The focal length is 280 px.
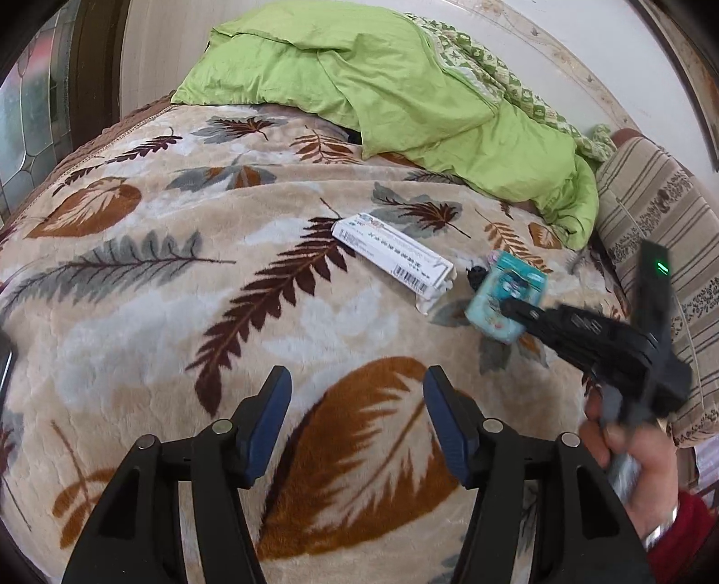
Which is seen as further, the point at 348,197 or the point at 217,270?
the point at 348,197

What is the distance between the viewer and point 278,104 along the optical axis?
1.457 ft

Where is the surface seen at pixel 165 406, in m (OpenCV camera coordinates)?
(-0.111, 0.064, 0.120)

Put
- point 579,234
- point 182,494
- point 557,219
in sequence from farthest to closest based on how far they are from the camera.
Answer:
point 557,219 > point 579,234 > point 182,494

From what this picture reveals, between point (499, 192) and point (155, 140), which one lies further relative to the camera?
point (499, 192)

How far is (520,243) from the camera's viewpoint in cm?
42.6

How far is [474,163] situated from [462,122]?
0.098 metres

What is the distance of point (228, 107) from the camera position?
42.3 cm

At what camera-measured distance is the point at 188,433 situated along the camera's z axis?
11.6cm

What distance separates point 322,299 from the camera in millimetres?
214

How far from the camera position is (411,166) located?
1.591 feet

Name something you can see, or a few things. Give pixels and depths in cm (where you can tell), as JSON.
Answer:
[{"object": "white barcode box", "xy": [391, 254], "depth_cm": 24.1}, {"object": "leaf-print blanket", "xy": [224, 292], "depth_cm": 18.6}, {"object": "striped bolster", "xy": [697, 258]}, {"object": "green duvet", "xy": [405, 88], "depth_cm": 40.1}]

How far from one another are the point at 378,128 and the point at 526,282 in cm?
35.2

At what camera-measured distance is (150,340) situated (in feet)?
0.461

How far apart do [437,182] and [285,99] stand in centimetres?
32.1

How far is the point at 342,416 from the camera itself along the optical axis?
15.6 cm

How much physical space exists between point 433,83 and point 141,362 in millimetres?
610

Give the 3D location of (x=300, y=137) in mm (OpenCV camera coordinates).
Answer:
(-100, -263, 416)
